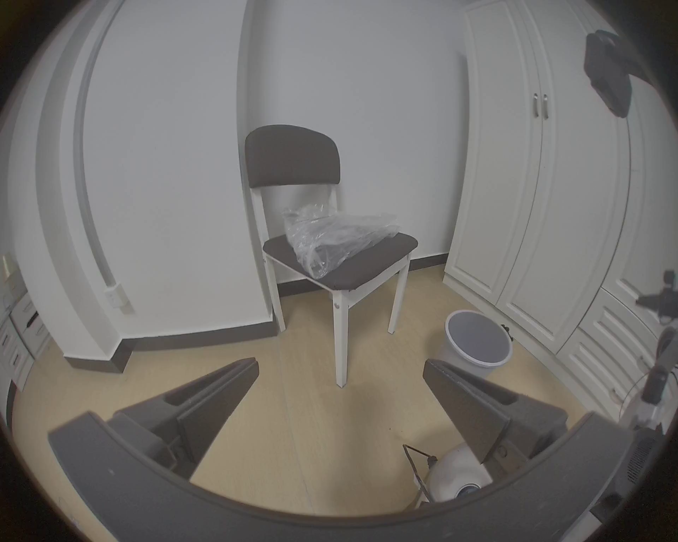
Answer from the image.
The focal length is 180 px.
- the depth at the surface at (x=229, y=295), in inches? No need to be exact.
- 24 inches
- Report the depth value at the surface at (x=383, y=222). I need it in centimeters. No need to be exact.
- 55 centimeters
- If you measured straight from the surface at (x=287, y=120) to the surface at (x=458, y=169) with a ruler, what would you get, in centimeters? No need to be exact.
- 108 centimeters
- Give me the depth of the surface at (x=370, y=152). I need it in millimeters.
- 799 millimeters
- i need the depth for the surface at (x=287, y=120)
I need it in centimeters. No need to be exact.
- 62 centimeters
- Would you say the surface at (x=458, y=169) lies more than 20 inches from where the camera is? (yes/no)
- Yes
